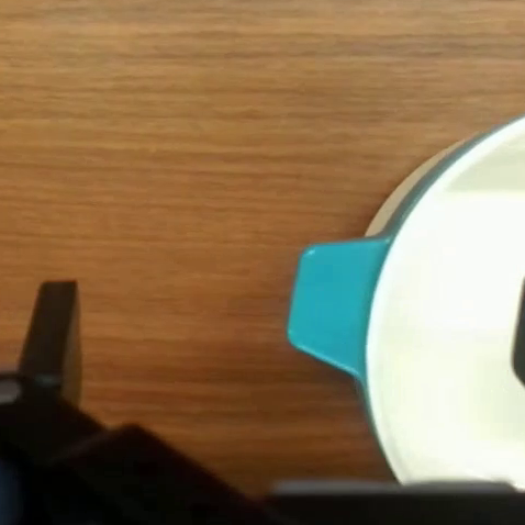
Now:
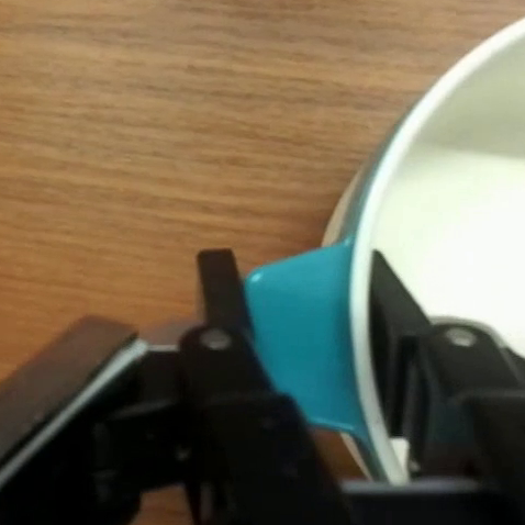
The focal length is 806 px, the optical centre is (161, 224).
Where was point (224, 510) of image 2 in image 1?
on the gripper
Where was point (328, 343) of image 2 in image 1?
[358, 299]
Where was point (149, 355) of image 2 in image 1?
on the gripper
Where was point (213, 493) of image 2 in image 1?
on the gripper
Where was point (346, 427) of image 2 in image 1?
on the gripper
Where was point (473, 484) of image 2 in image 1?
on the gripper
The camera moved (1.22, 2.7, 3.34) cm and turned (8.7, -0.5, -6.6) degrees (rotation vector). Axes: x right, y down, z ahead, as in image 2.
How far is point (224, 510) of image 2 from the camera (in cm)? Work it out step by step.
In image 1: it moves with the camera, so can't triangulate
Depth by eye ≈ 9.4 cm
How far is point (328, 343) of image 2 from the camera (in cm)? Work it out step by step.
In image 1: (358, 299)
Lens distortion: small
With the camera's turn undone = (358, 299) rotated by (-8.7, 0.5, 6.6) degrees = (354, 449)
Shift in y = 449 − 343 = 106 px
Pixels from centre = 449 − 224 = 225 px
Depth = (focal length × move down − pixels from centre × move ahead) ÷ shift = (806 × 2.7 − 225 × 3.34) ÷ 106 = (2176.2 − 751.5) ÷ 106 = 1424.7 ÷ 106 = 13.4 cm
